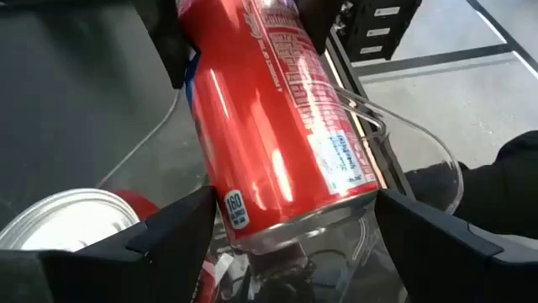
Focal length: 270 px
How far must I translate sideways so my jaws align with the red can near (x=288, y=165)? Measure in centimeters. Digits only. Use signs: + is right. -0.5
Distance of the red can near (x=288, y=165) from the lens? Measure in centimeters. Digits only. 8.8
